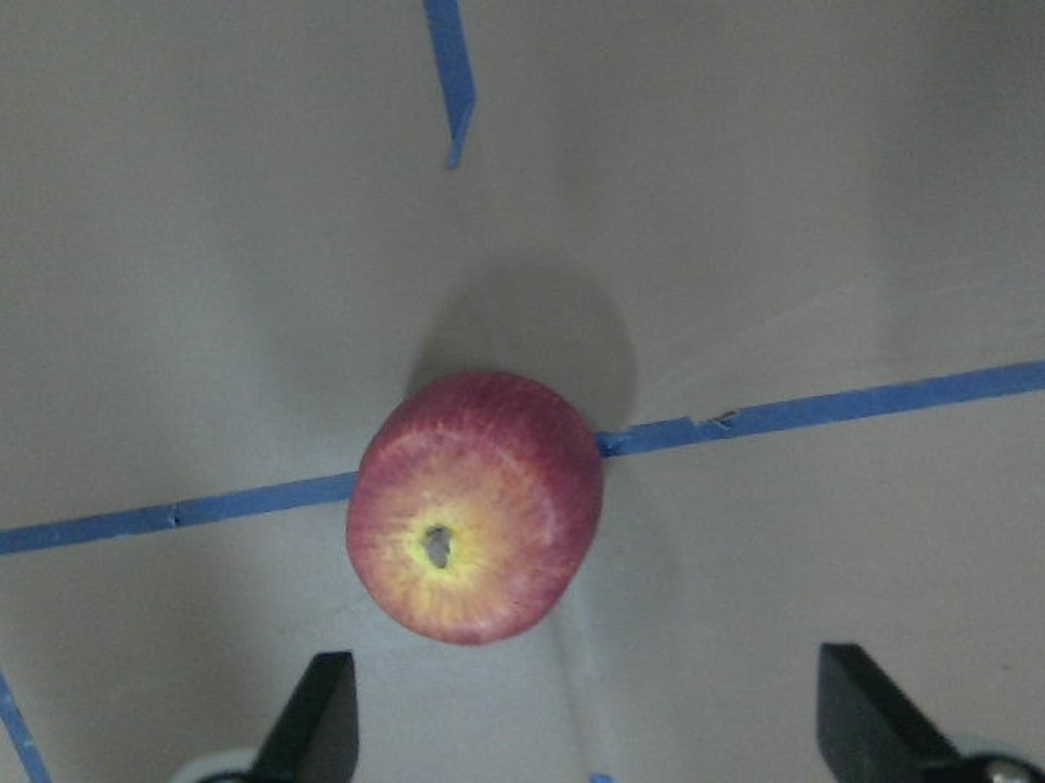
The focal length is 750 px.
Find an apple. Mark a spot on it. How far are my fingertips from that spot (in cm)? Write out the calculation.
Where the fingertips would meet: pixel (583, 669), depth: about 16.0 cm
Apple: pixel (477, 498), depth: about 19.9 cm
Forward = object depth - fingertip depth = 19.9 - 16.0 = 3.9 cm
Right of the fingertips: about -2.5 cm
Down from the fingertips: about -3.0 cm
Distance = sqrt(forward^2 + right^2 + down^2) = sqrt(3.9^2 + (-2.5)^2 + (-3.0)^2) = 5.5 cm
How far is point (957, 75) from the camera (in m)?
0.216
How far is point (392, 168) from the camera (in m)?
0.235
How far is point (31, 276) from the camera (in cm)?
25.5
